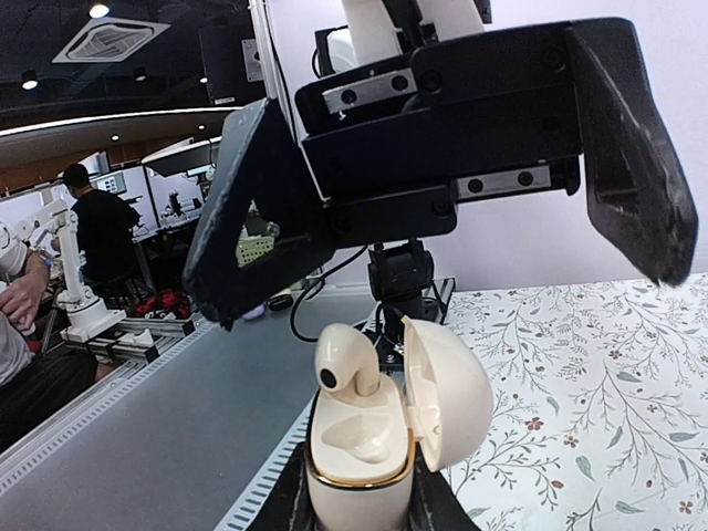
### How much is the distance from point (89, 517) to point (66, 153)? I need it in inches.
roughly 206.6 inches

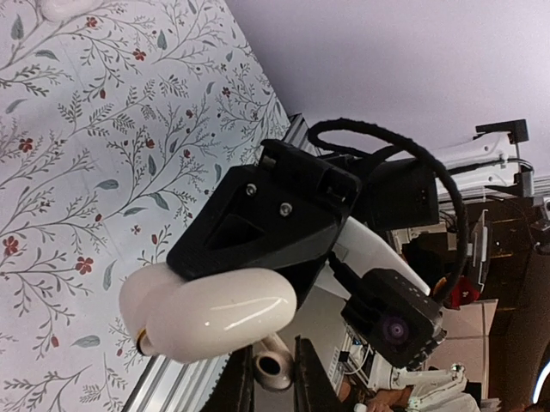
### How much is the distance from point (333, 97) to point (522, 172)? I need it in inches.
roughly 16.7 inches

